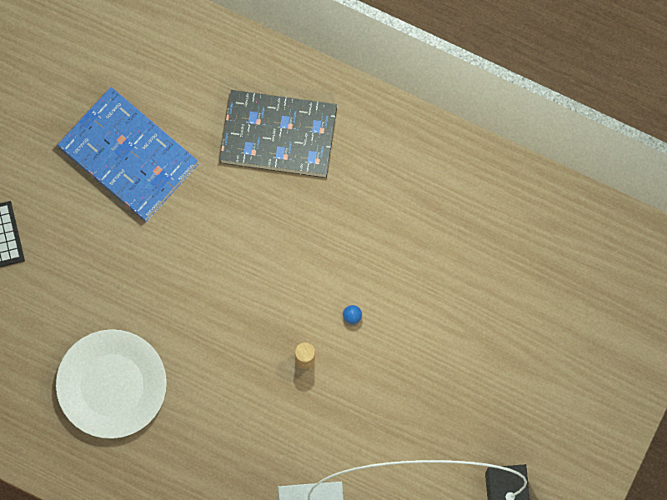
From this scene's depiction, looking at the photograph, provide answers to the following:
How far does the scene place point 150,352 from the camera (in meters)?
5.31

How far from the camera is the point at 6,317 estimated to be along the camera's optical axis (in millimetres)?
5349

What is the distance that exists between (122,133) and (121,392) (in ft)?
1.77

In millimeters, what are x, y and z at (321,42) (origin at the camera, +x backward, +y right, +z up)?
(-5409, -25, 428)

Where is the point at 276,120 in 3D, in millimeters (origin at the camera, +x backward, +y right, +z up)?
(-5411, -118, 268)

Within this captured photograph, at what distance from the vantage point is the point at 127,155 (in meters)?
5.39

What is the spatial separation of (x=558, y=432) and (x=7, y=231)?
1.20 m

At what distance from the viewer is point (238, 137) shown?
17.725 ft

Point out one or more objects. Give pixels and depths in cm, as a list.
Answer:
- ball (352, 314): 531.3 cm
- book (127, 154): 539.3 cm

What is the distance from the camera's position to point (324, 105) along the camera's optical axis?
17.776ft

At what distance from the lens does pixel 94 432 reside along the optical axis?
207.73 inches

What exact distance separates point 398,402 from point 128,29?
3.182 ft

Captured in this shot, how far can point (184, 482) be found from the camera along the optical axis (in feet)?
17.31

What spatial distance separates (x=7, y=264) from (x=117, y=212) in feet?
0.83

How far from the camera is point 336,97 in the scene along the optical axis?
5.45 metres
